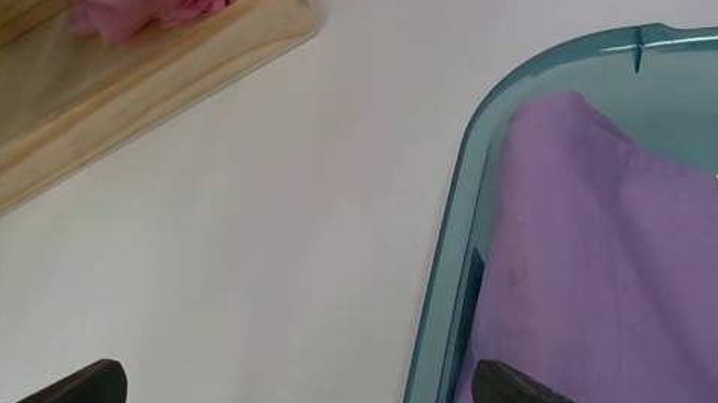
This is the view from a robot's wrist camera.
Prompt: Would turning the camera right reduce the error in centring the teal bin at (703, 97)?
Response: yes

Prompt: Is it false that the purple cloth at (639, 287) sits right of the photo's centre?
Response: no

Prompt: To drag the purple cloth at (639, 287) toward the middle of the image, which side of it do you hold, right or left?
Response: left

